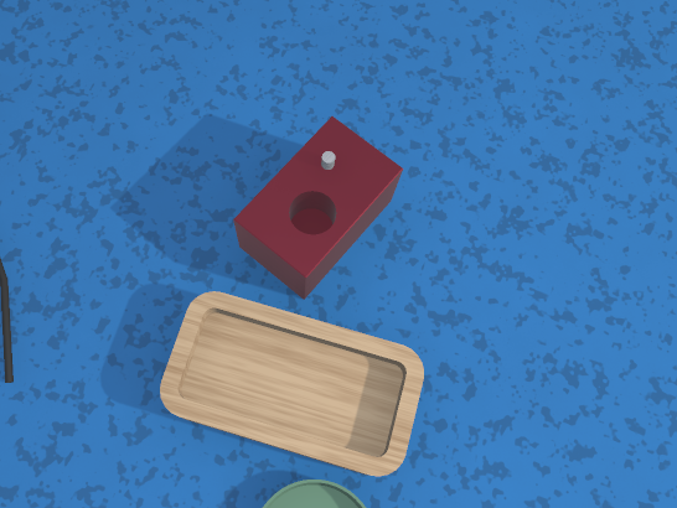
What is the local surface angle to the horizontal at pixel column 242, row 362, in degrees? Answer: 0
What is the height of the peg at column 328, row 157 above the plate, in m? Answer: 0.006
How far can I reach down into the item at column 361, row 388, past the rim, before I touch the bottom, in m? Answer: 0.009
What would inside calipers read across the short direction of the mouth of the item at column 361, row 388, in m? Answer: 0.045
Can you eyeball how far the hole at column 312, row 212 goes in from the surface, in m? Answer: 0.020
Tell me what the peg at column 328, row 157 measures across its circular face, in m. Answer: 0.006
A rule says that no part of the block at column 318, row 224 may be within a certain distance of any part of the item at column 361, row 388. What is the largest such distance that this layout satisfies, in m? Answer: 0.013
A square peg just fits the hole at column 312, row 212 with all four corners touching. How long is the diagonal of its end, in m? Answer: 0.022
